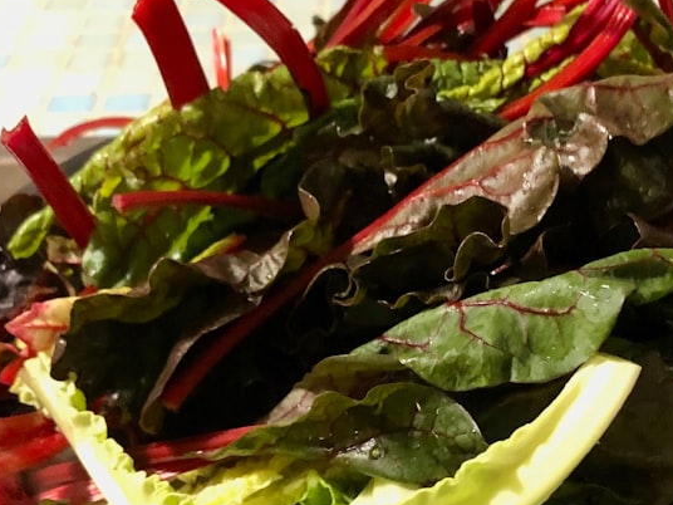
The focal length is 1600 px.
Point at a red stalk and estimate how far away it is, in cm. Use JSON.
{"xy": [371, 231], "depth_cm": 46.9}
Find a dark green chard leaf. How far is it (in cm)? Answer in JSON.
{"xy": [549, 319], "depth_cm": 42.8}
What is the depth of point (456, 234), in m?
0.455
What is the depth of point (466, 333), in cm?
42.8
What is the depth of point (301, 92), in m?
0.503
